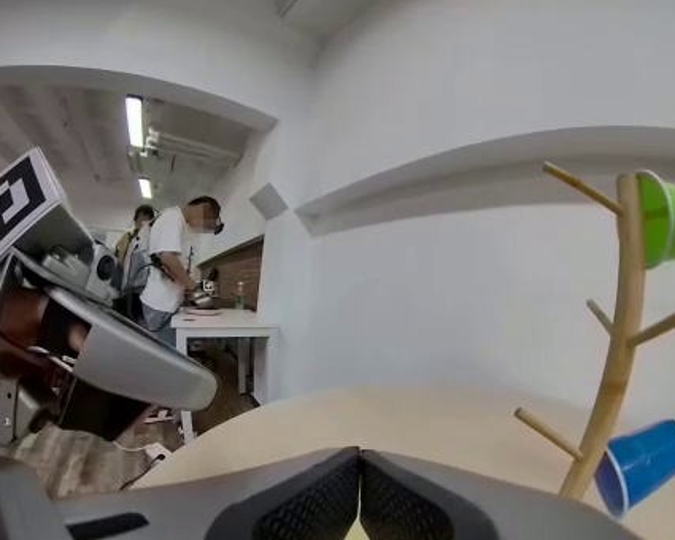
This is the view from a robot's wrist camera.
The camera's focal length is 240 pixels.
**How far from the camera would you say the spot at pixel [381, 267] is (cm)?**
109.4

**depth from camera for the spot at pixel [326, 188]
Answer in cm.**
128.5

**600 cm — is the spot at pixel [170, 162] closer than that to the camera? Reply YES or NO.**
YES

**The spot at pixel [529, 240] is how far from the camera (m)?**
0.617

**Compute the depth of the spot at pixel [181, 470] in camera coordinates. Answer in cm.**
19.3

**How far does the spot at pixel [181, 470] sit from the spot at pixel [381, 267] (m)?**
1.011

